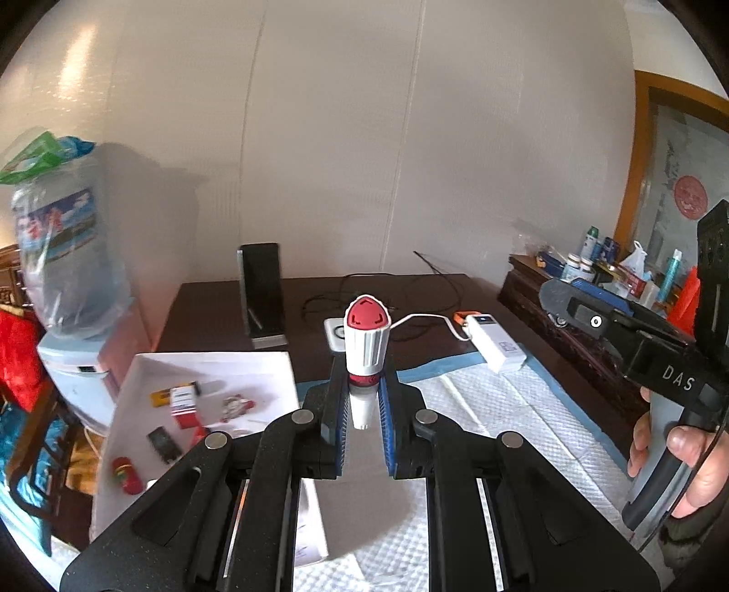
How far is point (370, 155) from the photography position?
2.087 feet

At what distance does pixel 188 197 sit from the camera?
550 millimetres

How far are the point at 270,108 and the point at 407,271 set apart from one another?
0.596 m

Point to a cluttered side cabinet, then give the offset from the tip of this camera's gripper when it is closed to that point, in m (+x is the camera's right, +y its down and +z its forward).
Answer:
[568,332], offset (0.664, 0.074, 0.588)

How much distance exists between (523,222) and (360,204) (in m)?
0.633

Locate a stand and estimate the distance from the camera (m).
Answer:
[262, 296], 0.463 m

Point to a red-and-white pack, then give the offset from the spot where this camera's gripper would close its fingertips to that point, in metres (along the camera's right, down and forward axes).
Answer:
(184, 405), offset (-0.222, 0.101, 0.155)

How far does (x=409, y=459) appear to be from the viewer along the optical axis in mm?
64

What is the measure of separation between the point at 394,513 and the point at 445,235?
2.474ft

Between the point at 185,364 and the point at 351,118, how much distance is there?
2.049 feet

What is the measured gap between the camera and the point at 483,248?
889 millimetres

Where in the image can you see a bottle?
(68,255)

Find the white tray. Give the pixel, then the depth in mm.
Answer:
(255, 364), 396 mm

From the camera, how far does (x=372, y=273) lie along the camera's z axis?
2.651ft

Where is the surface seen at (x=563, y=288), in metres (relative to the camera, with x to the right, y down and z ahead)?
(0.107, -0.005, 0.121)

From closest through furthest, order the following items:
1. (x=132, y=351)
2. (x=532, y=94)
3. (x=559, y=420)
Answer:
(x=559, y=420), (x=132, y=351), (x=532, y=94)

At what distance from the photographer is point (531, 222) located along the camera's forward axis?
0.901 m

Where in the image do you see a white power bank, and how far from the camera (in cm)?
(496, 341), 49.6 cm

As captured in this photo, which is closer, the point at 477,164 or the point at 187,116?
the point at 187,116

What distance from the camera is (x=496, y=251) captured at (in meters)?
0.917

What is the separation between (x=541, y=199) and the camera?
2.824 ft

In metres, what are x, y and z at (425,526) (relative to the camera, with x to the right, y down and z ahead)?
(0.072, 0.253, 0.230)

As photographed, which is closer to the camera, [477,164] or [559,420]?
[559,420]
